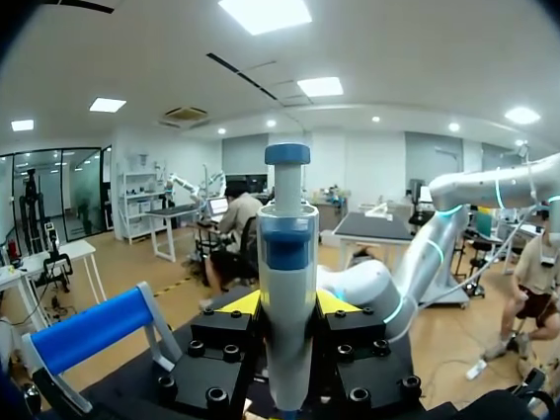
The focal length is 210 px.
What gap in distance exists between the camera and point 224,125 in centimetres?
456.5

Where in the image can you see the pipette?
(286, 264)

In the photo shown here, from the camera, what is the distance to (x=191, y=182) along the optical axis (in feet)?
17.840

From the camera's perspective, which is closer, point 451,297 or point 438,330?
point 438,330

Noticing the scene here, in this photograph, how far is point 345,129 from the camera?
4.832 metres

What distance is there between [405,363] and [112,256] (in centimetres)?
414.7

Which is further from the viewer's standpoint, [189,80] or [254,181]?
[254,181]

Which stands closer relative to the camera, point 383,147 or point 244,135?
point 383,147

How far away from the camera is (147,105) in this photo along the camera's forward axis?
283.0cm

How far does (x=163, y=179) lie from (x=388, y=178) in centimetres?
555.8

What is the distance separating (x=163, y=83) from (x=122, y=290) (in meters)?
2.753

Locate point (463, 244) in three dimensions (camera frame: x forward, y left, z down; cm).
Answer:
(196.3, -243.2, 45.0)

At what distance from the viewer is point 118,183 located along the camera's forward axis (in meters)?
3.697

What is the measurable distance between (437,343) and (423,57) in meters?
2.780

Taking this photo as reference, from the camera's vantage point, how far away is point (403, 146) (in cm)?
441.9

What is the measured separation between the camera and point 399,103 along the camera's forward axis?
2.898 m

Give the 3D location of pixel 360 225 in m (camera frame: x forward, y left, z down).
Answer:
(2.004, -0.815, 0.158)

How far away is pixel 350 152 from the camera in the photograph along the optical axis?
491.0 cm
